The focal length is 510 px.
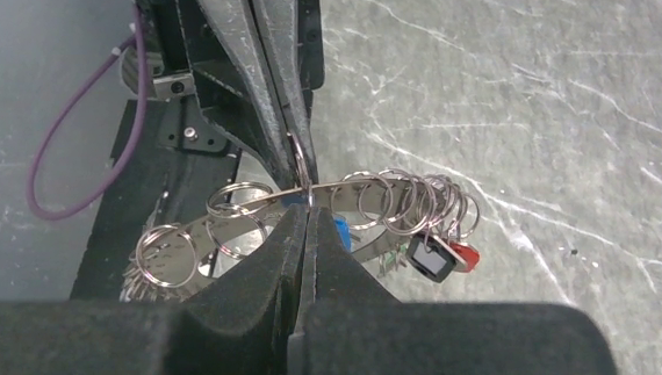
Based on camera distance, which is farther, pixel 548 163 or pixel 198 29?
pixel 548 163

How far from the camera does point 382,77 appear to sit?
502 mm

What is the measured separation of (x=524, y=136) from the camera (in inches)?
18.47

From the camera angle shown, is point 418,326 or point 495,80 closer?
point 418,326

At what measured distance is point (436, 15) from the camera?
20.52 inches

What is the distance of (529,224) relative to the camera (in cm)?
44.2

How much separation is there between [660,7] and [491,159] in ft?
0.824

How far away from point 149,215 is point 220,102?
285 millimetres

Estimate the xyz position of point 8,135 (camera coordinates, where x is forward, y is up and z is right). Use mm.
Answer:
(506, 53, -329)

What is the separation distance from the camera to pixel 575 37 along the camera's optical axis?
1.640ft

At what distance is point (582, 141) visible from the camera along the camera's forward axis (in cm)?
46.4

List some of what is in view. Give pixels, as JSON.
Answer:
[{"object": "black-and-white key", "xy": [430, 257]}, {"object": "red key", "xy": [463, 253]}, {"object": "blue key", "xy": [342, 229]}]

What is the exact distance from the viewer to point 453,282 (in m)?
0.431

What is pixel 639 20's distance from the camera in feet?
1.645

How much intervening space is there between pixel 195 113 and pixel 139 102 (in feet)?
0.215

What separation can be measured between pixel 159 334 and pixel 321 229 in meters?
0.088

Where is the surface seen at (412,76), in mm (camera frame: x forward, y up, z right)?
(500, 112, 82)

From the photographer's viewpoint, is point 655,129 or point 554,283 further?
point 655,129
